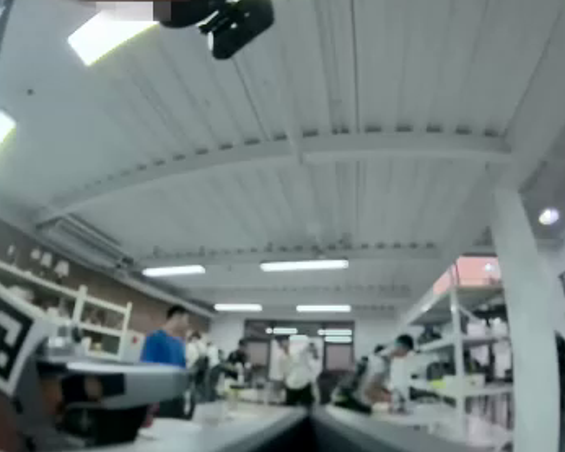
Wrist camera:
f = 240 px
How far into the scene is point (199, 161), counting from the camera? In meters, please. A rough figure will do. 2.13
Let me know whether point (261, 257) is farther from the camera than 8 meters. No
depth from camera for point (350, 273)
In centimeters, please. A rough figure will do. 434
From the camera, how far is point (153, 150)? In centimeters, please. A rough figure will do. 219
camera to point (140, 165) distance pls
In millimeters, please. 2351
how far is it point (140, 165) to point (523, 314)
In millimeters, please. 3487
